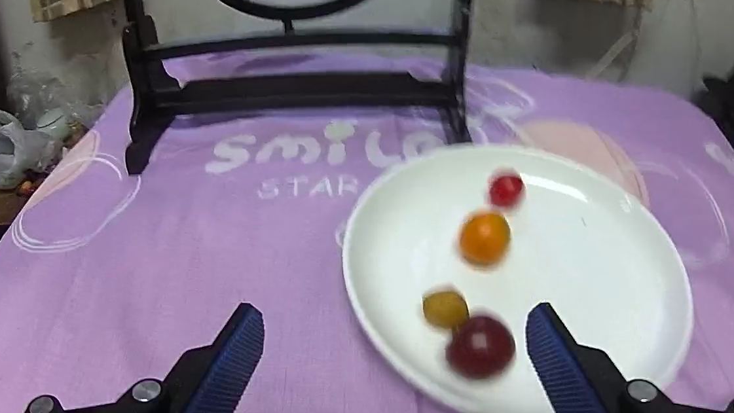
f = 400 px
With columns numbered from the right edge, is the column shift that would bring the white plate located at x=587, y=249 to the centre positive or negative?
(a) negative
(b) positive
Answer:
(b) positive
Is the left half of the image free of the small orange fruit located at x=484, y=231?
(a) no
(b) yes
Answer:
(b) yes
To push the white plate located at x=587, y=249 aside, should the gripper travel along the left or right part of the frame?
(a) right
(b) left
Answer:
(a) right
